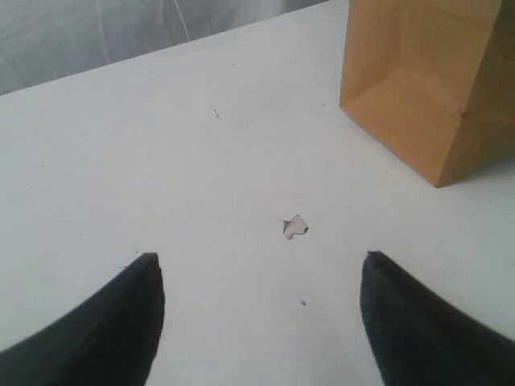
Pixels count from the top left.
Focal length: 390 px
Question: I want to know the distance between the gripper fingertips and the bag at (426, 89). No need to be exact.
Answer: That's about 0.23 metres.

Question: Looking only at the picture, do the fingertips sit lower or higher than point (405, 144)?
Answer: In the picture, the fingertips appear lower than point (405, 144).

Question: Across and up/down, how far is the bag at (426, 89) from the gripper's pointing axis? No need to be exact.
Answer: It's 0.12 metres right and 0.03 metres up.

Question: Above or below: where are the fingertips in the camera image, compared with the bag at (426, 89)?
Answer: In the camera image, the fingertips are below the bag at (426, 89).

